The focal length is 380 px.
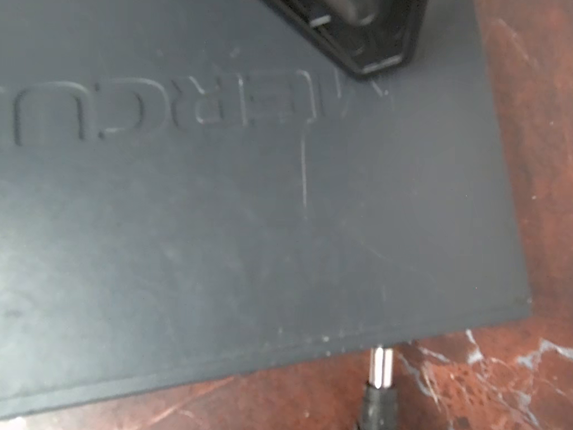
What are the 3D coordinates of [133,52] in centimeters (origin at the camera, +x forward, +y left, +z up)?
(9.3, 3.1, 3.3)

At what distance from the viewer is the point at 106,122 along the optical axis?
91 mm

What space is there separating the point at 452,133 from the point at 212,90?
55 mm

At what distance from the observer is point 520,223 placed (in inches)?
4.01

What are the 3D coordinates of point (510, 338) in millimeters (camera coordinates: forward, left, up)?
(96, -64, -33)

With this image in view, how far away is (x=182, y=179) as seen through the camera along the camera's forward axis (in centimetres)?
8.7

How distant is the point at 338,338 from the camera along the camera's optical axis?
7.7 cm

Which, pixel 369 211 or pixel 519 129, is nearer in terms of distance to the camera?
pixel 369 211

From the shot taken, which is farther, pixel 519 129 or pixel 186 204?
pixel 519 129

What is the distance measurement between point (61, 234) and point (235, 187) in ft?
0.112

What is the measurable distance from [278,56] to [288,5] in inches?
0.75

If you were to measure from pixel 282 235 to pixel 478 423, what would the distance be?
73 mm

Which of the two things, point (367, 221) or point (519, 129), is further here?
point (519, 129)

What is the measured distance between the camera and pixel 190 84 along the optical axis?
0.299 feet

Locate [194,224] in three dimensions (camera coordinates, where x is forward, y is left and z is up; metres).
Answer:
(0.085, 0.018, -0.002)

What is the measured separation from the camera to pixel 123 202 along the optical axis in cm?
8.7

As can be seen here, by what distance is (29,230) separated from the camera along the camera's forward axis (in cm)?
8.7

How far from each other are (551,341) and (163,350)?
0.102m

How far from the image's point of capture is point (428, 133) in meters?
0.084

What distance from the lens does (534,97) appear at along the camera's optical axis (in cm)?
10.8

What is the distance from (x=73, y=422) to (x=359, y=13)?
10.8 centimetres
